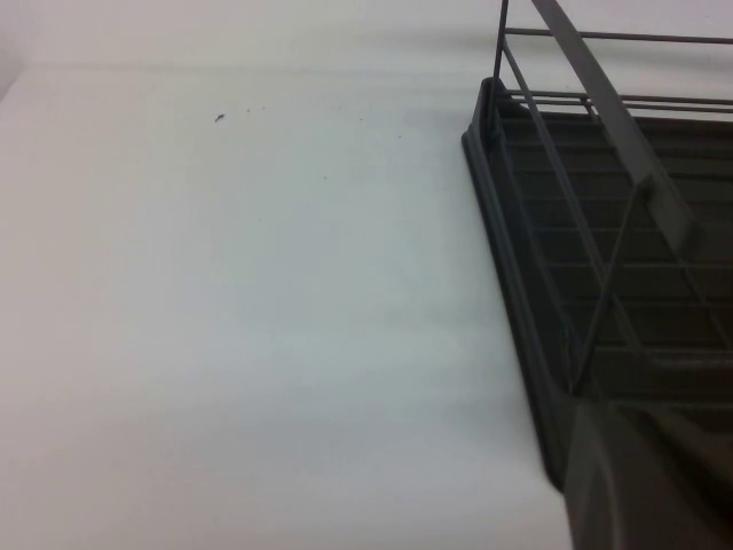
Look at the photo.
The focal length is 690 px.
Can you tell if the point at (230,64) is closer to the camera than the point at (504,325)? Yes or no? No
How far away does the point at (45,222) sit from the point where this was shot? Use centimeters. About 39.0 centimetres
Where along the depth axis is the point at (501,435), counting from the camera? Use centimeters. About 29.9 centimetres
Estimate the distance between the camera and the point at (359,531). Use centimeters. About 26.2 centimetres
